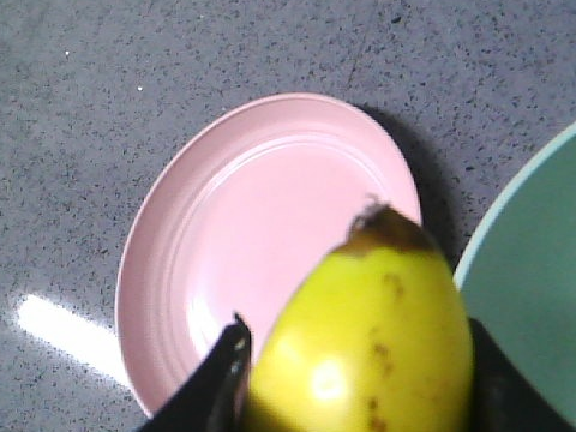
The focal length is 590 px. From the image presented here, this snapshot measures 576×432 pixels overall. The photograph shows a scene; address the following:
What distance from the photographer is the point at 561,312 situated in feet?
0.67

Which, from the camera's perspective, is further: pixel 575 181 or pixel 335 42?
pixel 335 42

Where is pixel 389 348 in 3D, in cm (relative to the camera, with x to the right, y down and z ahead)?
(1.4, 1.8, 8.0)

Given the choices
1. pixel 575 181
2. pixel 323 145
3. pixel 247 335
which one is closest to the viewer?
pixel 247 335

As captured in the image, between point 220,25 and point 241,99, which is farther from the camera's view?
point 220,25

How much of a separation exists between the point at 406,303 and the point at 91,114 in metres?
0.47

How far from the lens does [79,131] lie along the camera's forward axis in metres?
0.50

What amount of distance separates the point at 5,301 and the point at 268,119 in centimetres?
26.2

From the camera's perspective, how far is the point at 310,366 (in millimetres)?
81

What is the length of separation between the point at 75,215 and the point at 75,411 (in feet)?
0.48

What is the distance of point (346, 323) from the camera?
3.23 inches

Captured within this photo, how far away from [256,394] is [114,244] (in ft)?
1.18

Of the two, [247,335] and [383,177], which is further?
[383,177]

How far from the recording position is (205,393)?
8.3 cm

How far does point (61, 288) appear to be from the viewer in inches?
17.31

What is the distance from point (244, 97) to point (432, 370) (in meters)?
0.35

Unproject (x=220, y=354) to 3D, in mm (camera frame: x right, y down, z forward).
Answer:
(-10, 22, 93)

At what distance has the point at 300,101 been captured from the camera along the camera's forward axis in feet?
1.11

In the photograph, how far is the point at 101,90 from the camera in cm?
50.8

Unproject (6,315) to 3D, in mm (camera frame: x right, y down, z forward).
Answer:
(-211, 74, 464)

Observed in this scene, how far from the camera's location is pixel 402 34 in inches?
13.69

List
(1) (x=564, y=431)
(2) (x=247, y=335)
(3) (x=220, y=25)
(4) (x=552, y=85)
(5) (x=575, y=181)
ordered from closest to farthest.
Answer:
(1) (x=564, y=431)
(2) (x=247, y=335)
(5) (x=575, y=181)
(4) (x=552, y=85)
(3) (x=220, y=25)

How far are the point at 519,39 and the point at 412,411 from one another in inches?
10.82
